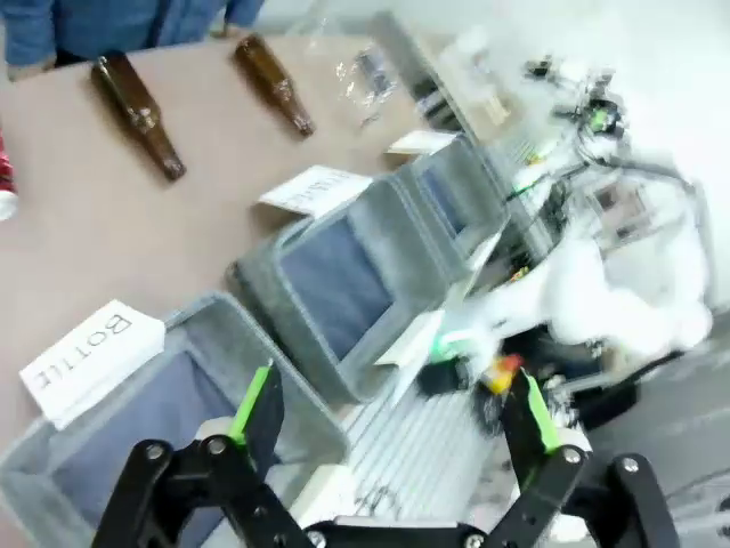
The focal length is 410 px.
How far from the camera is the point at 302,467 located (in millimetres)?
391

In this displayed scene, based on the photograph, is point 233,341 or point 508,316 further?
point 508,316

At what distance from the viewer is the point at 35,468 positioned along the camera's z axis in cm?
23.1

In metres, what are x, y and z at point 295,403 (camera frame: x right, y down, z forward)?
(-0.071, 0.099, 0.363)

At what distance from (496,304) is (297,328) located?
39.6cm

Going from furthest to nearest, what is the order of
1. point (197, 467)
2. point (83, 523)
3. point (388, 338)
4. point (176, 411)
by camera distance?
1. point (388, 338)
2. point (176, 411)
3. point (83, 523)
4. point (197, 467)

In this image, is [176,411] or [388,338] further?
[388,338]

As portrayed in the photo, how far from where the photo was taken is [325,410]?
35.5 cm

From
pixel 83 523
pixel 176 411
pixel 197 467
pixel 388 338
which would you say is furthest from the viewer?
pixel 388 338

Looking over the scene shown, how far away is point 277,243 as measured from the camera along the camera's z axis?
391 millimetres

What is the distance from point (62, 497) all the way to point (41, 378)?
0.103 meters

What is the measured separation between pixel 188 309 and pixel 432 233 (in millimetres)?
354

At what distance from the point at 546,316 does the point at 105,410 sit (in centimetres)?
61.5

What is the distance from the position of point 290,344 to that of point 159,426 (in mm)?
152

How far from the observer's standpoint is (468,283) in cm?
57.8

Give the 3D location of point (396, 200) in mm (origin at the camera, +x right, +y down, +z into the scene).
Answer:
(30, -125, 537)

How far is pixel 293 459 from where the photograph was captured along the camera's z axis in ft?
1.301

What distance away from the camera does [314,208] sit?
0.415m

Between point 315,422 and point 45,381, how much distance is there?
0.791 ft

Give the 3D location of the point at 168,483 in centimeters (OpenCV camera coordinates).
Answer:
(-5.1, 4.7, 8.6)

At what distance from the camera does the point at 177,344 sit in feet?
1.203

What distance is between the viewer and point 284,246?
40.3 centimetres

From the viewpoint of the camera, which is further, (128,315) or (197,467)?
(128,315)
